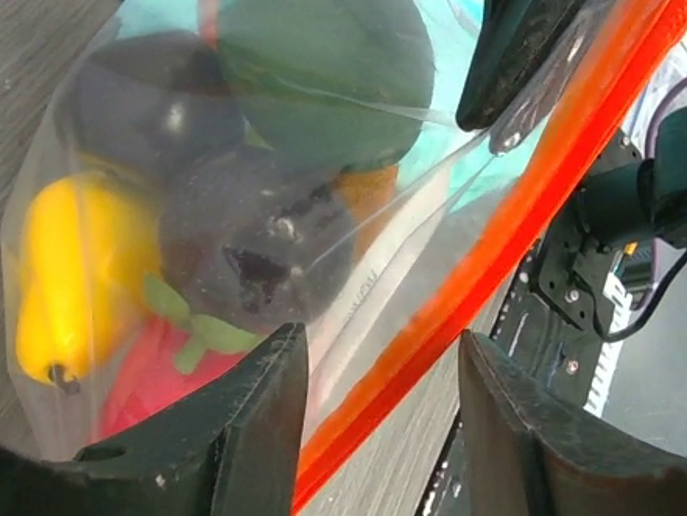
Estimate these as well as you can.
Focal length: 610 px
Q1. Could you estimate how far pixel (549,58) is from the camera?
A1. 4.8 in

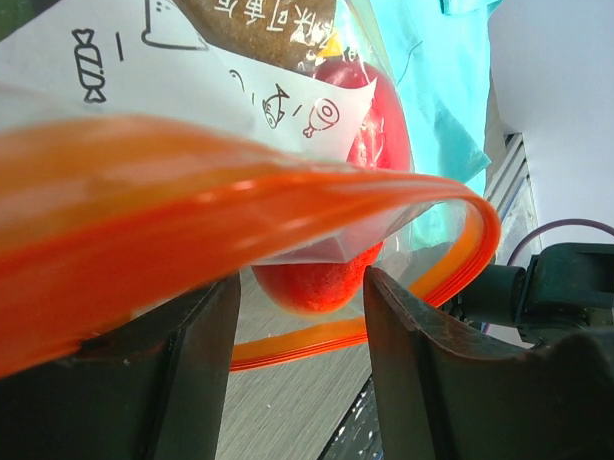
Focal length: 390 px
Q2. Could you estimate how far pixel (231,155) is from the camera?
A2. 4.6 in

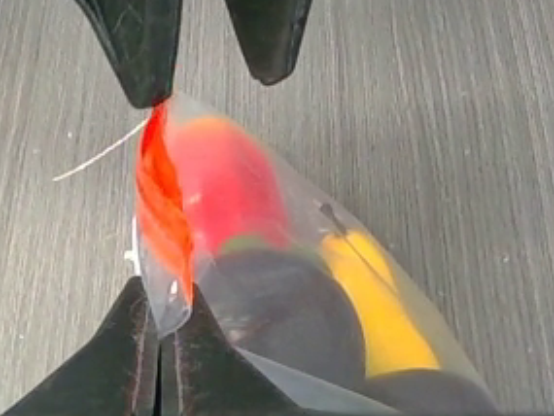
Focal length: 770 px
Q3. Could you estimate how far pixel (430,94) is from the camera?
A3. 16.9 in

